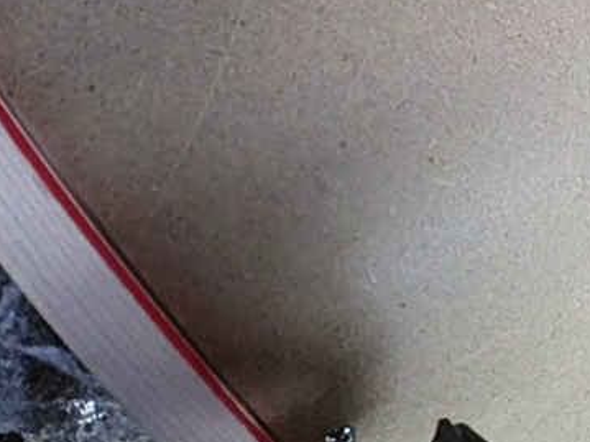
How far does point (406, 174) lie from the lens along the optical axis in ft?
0.358

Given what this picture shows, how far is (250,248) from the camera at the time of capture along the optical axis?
0.106 metres

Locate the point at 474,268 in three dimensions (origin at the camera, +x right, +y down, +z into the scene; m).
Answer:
(0.039, 0.011, 0.118)

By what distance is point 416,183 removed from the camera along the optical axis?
0.110 metres

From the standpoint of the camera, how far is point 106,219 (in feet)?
0.322

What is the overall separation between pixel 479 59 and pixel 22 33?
0.289 ft

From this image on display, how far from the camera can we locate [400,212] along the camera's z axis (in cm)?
11.1

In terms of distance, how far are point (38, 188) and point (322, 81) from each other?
2.12 inches

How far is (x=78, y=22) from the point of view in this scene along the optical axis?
8.9cm

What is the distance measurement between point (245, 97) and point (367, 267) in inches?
1.61

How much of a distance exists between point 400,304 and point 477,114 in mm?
42

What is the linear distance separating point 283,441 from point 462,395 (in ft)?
0.141

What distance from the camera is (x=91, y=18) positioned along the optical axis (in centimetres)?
9.0

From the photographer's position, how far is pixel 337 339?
114 mm

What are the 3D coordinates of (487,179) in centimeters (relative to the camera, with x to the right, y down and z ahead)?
(4.0, -0.8, 11.4)

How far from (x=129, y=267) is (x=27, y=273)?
0.063 feet

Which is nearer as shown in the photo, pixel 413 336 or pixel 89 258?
pixel 89 258

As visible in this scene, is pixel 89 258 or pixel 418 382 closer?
pixel 89 258

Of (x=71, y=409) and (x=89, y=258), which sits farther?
(x=71, y=409)

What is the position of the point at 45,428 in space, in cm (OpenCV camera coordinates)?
(-5.6, 5.0, 11.7)

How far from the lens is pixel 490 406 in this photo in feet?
0.422
